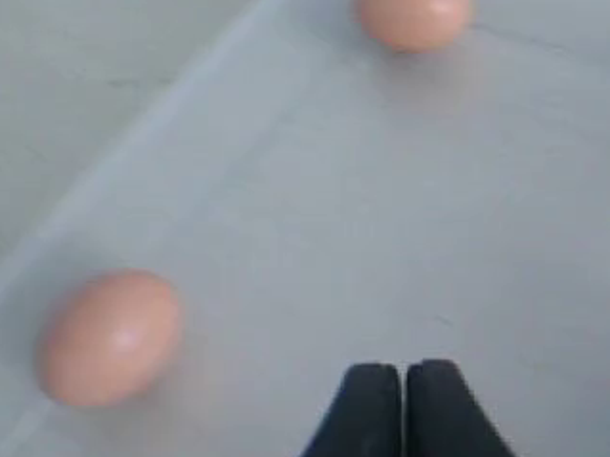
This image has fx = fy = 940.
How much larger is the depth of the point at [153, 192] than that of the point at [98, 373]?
approx. 9.3 cm

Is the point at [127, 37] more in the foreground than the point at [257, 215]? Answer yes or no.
no

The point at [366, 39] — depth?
approx. 46.2 cm

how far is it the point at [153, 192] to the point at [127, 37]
approx. 11.4 cm

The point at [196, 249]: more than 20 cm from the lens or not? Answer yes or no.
yes

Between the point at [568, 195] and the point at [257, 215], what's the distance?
approx. 13.4 cm

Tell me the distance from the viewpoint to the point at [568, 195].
approx. 37.7 cm

